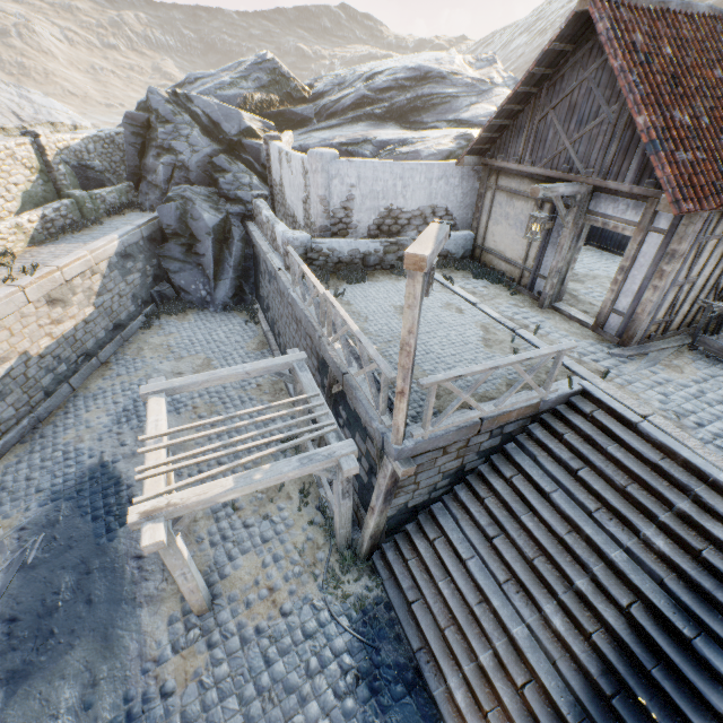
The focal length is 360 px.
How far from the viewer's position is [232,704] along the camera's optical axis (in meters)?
5.57

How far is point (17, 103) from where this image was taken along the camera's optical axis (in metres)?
19.4

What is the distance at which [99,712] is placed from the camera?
5.46m

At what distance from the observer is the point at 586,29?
7.06m

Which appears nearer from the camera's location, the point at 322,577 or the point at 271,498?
the point at 322,577

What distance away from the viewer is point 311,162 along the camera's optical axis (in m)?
9.98

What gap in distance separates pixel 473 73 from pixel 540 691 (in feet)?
93.9

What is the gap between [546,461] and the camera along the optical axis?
654 centimetres

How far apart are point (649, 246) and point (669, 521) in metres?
5.13

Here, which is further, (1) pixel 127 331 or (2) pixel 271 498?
(1) pixel 127 331

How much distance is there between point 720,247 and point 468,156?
6.11 m

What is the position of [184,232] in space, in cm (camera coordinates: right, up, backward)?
(-765, 560, -1564)

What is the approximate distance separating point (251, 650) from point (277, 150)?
14544mm

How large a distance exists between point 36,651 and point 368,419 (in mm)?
6769

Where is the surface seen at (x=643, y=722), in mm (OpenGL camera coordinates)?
(3460, -4431, -4438)

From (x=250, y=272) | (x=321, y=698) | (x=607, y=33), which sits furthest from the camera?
(x=250, y=272)

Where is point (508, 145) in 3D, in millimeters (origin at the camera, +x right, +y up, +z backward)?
(3810, 5592, -9344)

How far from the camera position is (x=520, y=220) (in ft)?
32.4

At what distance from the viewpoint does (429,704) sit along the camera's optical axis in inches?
221

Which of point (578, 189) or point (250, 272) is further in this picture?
point (250, 272)

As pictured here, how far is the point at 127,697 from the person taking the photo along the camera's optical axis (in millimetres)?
5605

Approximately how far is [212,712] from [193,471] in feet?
15.7

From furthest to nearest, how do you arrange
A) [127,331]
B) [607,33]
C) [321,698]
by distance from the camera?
[127,331], [607,33], [321,698]
